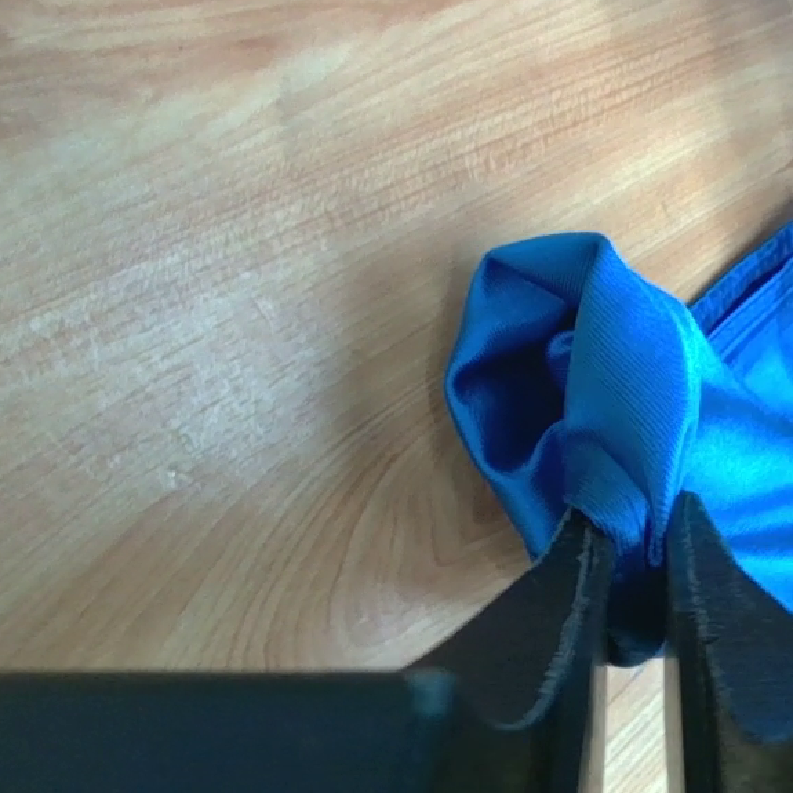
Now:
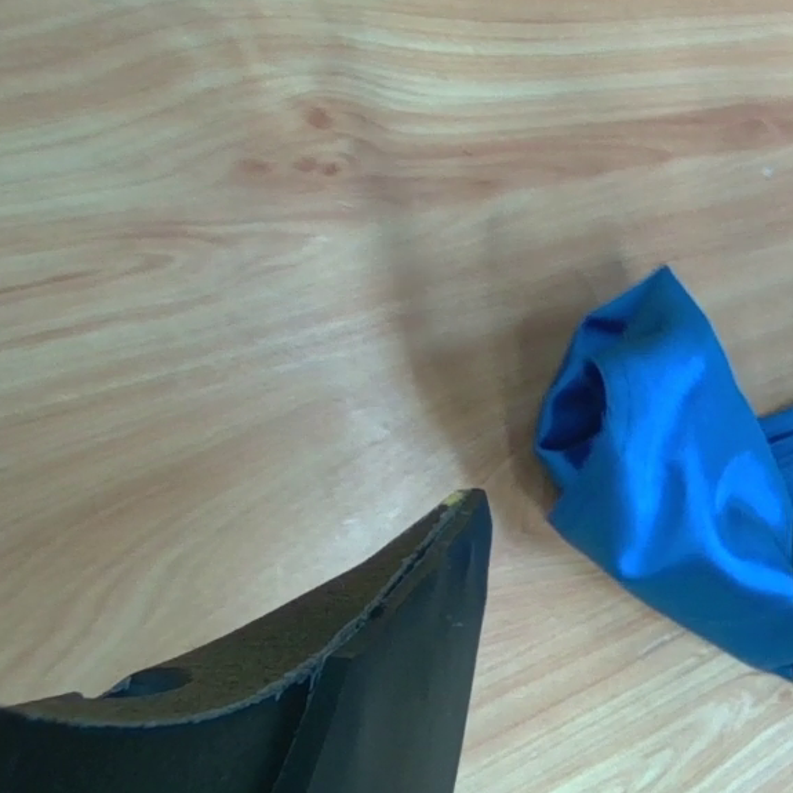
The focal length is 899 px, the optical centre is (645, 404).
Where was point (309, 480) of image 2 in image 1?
[59, 590]
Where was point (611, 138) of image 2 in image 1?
out of view
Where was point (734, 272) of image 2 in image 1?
[658, 132]
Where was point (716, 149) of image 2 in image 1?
out of view
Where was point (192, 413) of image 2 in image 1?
out of view
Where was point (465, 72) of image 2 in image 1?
out of view
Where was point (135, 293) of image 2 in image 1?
out of view
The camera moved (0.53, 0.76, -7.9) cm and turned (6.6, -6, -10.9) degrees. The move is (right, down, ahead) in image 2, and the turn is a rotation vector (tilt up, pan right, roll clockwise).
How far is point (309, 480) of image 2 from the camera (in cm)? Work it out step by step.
Same point in image 1: (59, 590)
Lens distortion: small
Without the rotation = (59, 590) rotated by (-6.6, 6, 10.9) degrees = (141, 583)
Disparity in x = 141 - 309 = -168 px
Pixels from centre = 141 - 645 = -504 px
Depth = (focal length * move right - pixels from centre * move ahead) / disparity = (899 * 0.53 - (-504) * (-7.9)) / (-168) = (476.47 - 3981.6) / (-168) = -3505.13 / (-168) = 20.9 cm
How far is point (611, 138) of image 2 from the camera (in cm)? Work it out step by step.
Same point in image 1: out of view, so can't triangulate
Estimated depth ≈ 25.2 cm
